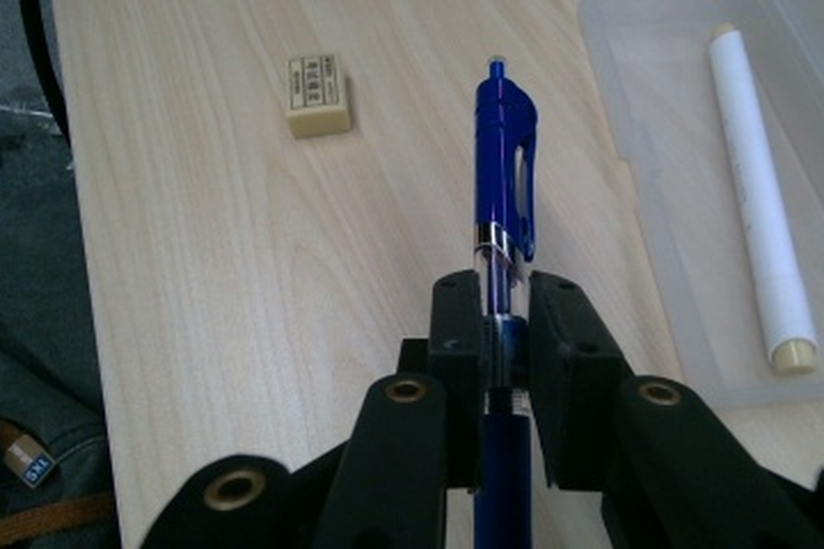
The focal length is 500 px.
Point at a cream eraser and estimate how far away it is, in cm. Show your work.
Location: (317, 108)
Endpoints: (289, 96), (346, 96)
Apparent size = 346 - 289 = 57 px
Physical size ≈ 2.2 cm
Depth = focal length * physical size / apparent size = 500 * 2.2 / 57 = 19.3 cm
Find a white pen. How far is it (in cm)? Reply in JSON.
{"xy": [781, 296], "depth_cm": 14.8}
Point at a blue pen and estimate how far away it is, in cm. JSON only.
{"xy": [504, 136], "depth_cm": 10.2}
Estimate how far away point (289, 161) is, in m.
0.189
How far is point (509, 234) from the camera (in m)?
0.095
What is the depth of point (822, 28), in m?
0.221
